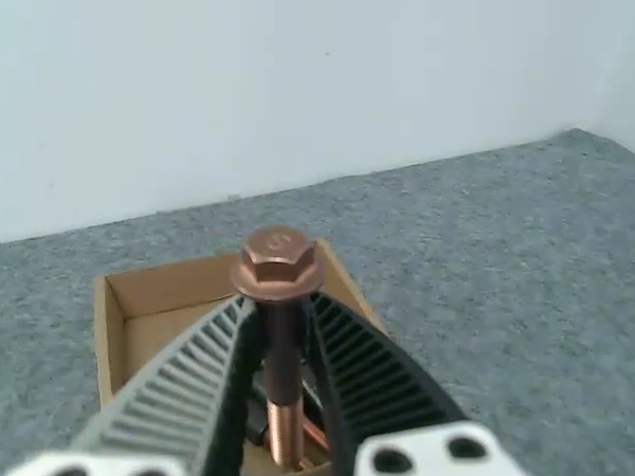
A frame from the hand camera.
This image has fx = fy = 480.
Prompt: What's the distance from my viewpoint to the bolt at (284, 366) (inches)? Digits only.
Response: 5

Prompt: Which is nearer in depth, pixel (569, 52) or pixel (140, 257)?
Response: pixel (140, 257)

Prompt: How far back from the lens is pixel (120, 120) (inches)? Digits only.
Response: 14

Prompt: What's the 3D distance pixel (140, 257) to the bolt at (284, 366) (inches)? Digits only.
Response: 11

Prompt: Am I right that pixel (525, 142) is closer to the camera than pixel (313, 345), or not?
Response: No

